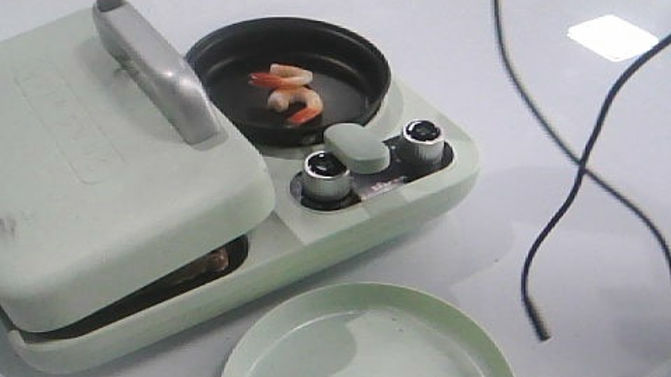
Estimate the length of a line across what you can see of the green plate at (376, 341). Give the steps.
Physical span: about 18.2 cm
Opposite edges: (223, 373), (512, 375)
Apparent span = sqrt((512 - 223)^2 + (375 - 373)^2) = 289 px
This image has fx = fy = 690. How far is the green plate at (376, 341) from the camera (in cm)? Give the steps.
Depth = focal length * physical span / apparent span = 690 * 18.2 / 289 = 43.5 cm
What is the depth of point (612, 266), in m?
0.540
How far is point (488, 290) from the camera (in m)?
0.515
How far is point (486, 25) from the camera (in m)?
0.795
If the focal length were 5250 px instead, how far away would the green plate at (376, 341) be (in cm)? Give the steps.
Depth = focal length * physical span / apparent span = 5250 * 18.2 / 289 = 330.6 cm
